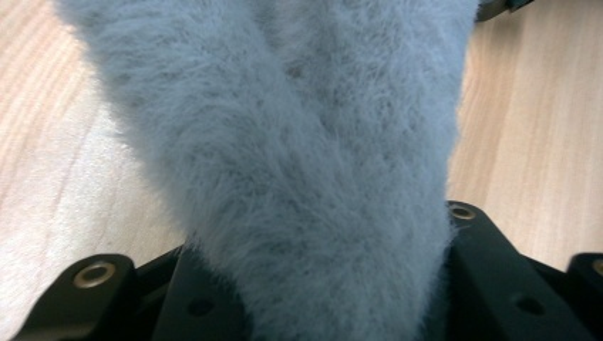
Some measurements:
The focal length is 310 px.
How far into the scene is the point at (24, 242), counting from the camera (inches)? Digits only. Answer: 4.0
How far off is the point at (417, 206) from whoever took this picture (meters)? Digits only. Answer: 0.064
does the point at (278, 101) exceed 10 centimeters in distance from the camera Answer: No.
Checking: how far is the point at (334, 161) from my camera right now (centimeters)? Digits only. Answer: 6.1
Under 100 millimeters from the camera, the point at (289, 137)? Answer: Yes.
